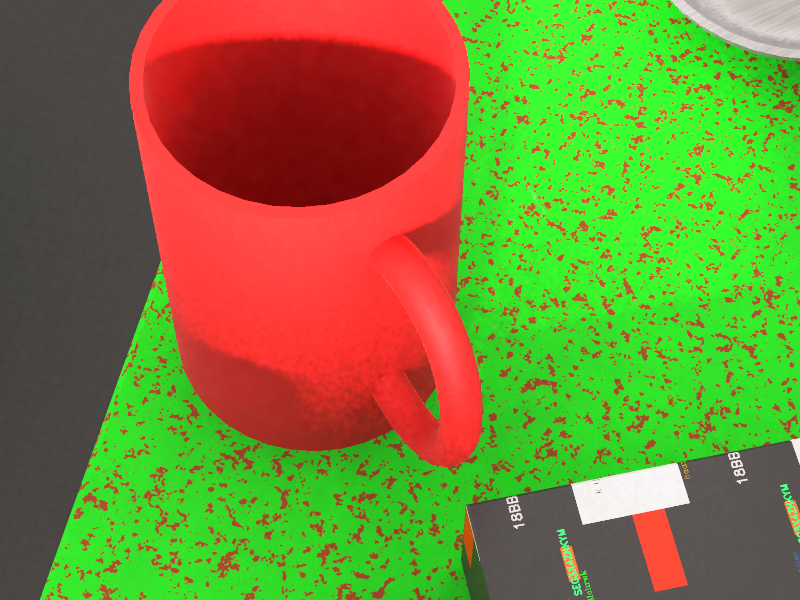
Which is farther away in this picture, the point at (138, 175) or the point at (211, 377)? point at (138, 175)
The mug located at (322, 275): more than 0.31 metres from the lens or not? yes
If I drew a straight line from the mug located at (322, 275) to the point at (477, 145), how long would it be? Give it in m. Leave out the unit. 0.138
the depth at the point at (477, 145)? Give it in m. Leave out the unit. 0.559
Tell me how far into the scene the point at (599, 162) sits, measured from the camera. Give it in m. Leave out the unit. 0.556
